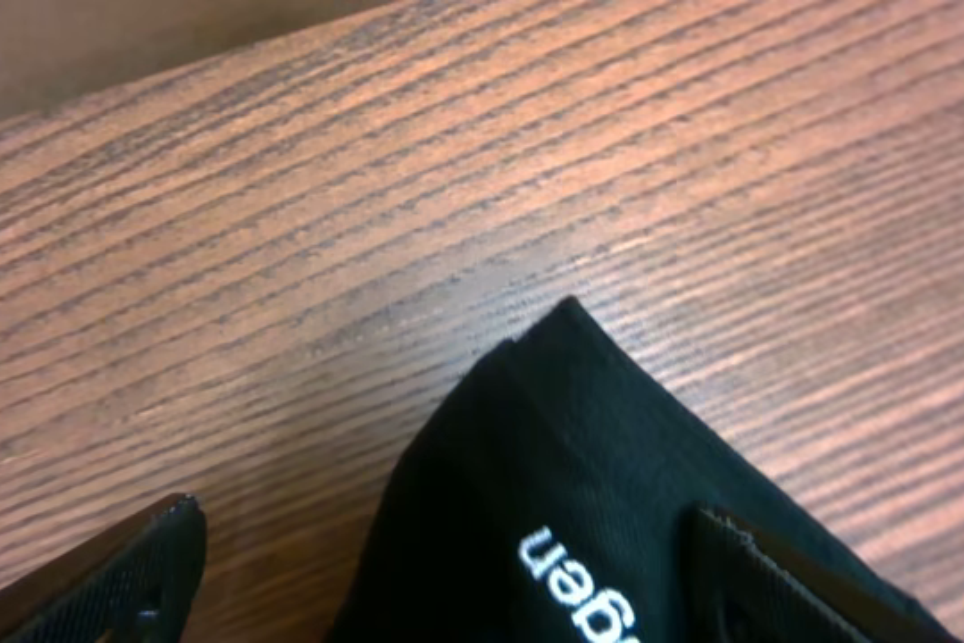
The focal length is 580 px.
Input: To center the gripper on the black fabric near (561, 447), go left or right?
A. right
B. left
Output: A.
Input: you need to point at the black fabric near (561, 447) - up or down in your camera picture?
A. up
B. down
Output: A.
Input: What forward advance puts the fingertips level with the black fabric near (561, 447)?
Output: 0.7 centimetres
